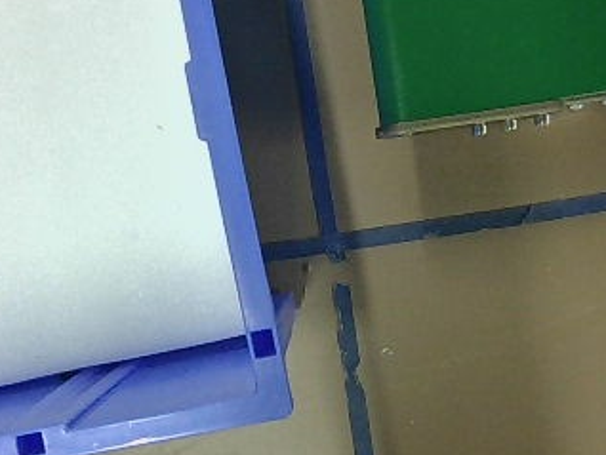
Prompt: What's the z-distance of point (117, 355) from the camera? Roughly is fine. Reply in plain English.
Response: Roughly 431 mm.

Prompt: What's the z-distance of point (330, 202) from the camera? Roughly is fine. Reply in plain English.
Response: Roughly 468 mm.

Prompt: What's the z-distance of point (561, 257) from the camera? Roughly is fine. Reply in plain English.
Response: Roughly 463 mm.

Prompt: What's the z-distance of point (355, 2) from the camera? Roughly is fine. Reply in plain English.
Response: Roughly 464 mm.

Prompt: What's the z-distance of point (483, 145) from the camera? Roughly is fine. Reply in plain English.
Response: Roughly 463 mm.

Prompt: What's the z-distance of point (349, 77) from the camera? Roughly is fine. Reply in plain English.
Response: Roughly 466 mm.

